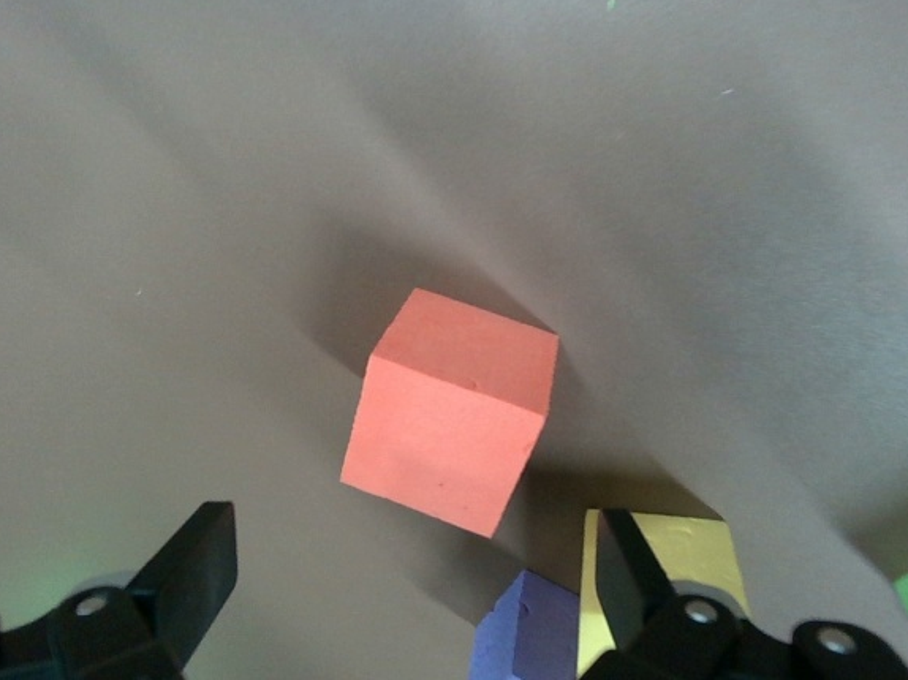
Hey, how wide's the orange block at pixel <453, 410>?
0.061m.
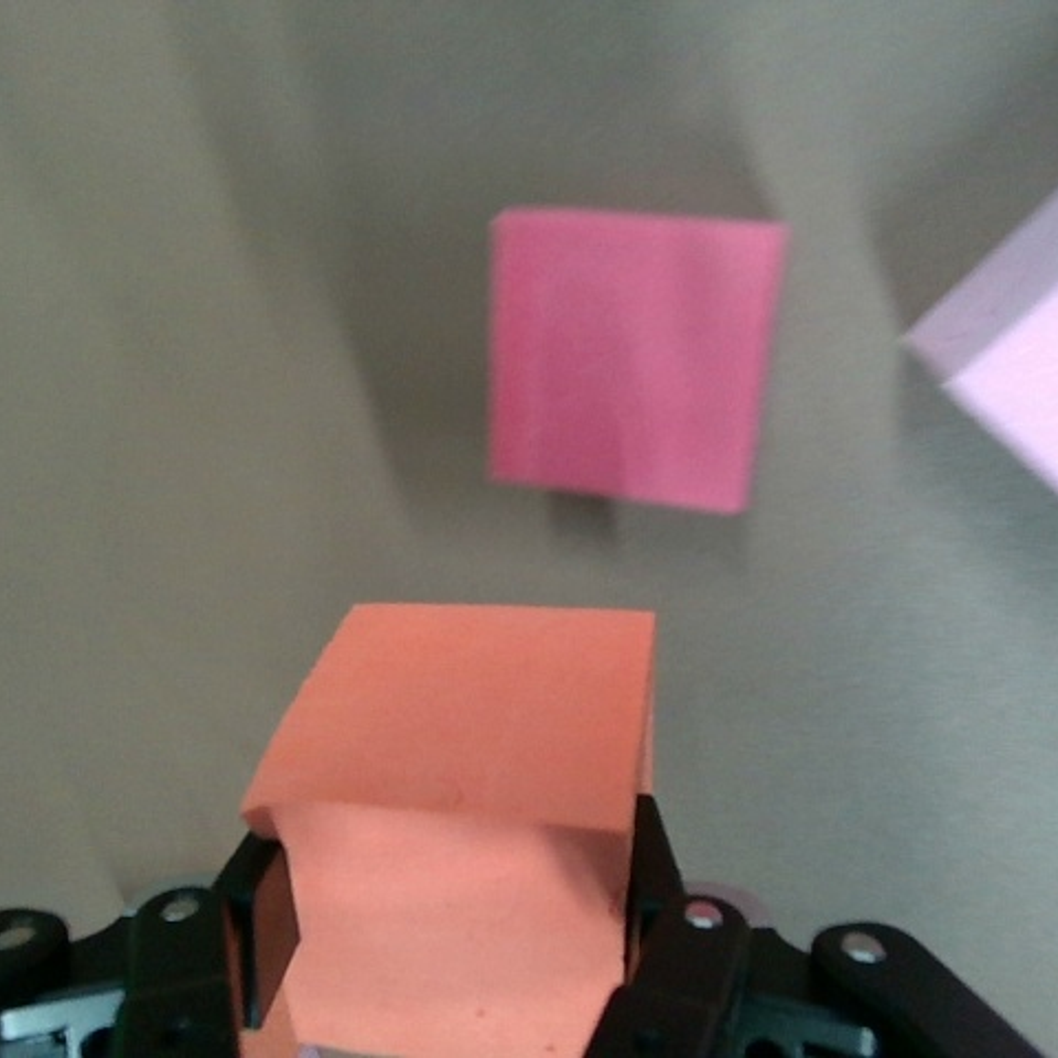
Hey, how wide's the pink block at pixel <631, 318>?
0.060m.
